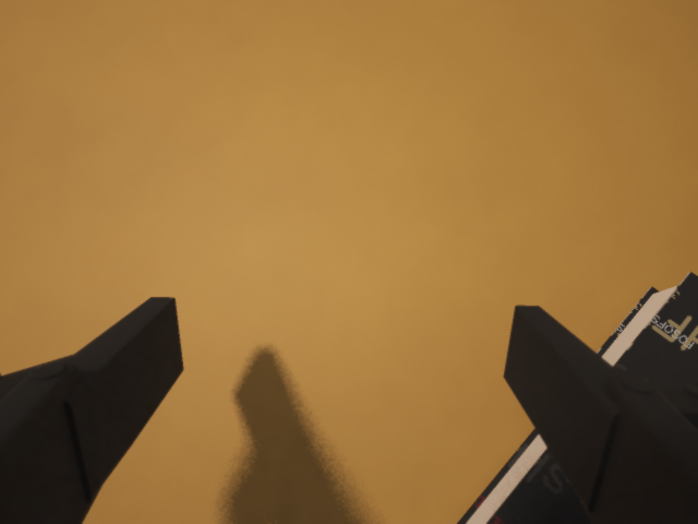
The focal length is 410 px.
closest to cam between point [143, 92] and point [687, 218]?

point [687, 218]

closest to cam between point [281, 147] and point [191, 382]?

point [191, 382]

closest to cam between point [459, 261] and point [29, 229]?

point [459, 261]

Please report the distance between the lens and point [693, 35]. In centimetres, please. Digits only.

15.1

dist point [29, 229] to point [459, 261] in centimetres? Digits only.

16.9

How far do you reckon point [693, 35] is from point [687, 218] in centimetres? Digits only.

7.4

